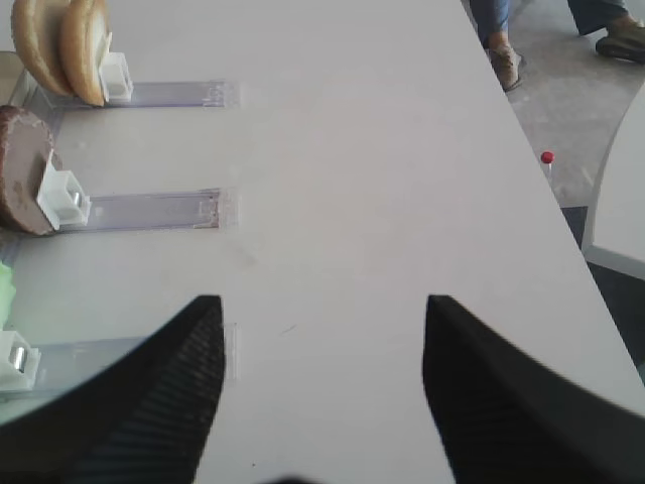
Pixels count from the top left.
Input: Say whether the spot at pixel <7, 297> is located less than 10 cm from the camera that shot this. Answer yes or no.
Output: No
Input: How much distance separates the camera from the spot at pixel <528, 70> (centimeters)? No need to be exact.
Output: 191 cm
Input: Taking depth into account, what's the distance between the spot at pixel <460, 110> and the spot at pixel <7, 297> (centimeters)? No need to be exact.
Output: 42 cm
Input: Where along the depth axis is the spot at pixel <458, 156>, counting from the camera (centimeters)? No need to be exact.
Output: 46 cm
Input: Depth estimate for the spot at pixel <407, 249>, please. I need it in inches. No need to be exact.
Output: 15 in
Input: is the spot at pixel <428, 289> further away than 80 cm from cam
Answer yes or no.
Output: No
